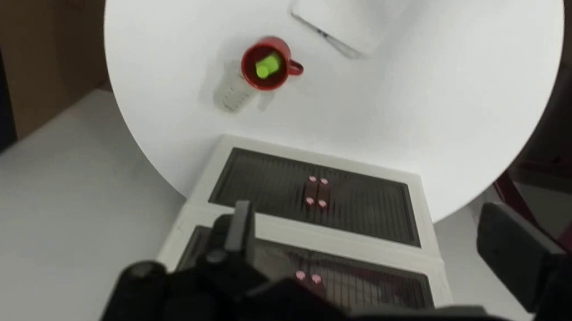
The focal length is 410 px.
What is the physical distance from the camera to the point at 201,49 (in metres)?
0.834

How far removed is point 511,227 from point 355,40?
2.206 feet

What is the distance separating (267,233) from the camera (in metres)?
0.700

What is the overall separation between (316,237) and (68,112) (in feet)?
3.937

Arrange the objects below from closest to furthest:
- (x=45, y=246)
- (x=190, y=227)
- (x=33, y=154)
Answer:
(x=190, y=227)
(x=45, y=246)
(x=33, y=154)

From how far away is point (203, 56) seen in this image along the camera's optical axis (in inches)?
33.23

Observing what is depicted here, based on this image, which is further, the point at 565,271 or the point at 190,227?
the point at 190,227

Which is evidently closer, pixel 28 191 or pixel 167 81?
pixel 167 81

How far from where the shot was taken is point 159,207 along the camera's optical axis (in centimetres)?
113.7

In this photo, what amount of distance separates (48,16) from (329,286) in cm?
121.2

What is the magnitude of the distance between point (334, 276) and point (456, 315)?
0.563m

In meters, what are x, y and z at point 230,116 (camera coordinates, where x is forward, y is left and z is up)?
(0.909, 0.124, 0.098)

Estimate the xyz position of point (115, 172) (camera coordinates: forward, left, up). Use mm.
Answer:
(1241, 519, -38)

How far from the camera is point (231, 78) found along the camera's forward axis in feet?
2.825

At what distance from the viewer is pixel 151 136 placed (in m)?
0.939

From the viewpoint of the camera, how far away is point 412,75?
78.8 cm

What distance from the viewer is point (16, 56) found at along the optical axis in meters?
1.181

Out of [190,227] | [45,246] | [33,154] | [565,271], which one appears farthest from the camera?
[33,154]

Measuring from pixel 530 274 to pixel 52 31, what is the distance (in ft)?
4.912

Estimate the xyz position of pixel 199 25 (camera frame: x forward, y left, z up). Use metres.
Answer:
(0.808, 0.170, 0.265)

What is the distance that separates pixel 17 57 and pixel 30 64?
0.181 ft

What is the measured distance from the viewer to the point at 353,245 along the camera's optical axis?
69.2 cm
